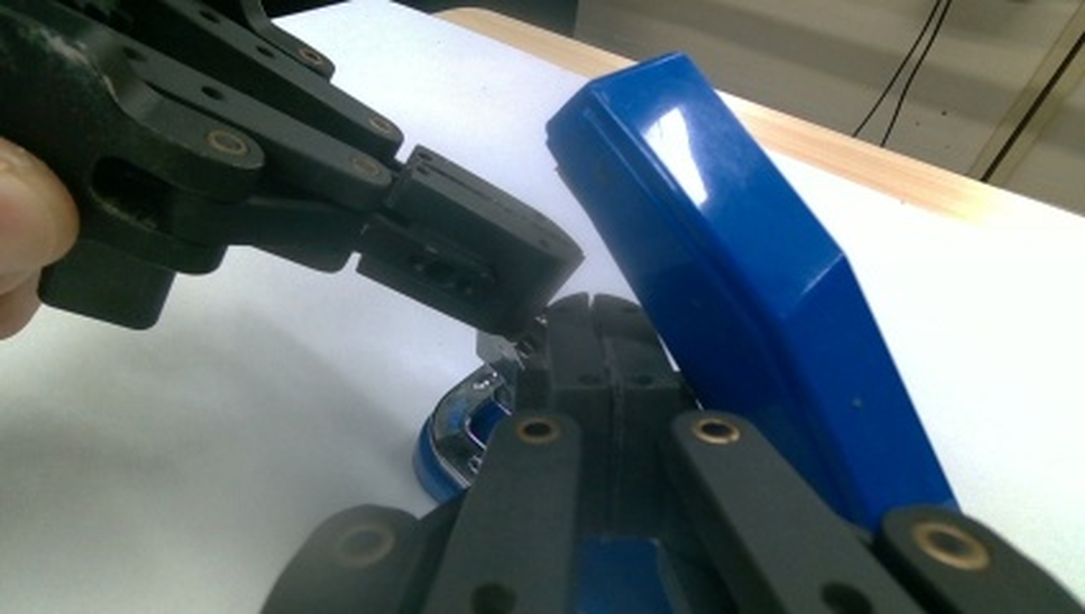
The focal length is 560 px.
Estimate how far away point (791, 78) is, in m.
1.221
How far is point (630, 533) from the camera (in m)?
0.071
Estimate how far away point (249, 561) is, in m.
0.123
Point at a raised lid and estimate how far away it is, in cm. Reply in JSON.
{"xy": [735, 269], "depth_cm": 6.7}
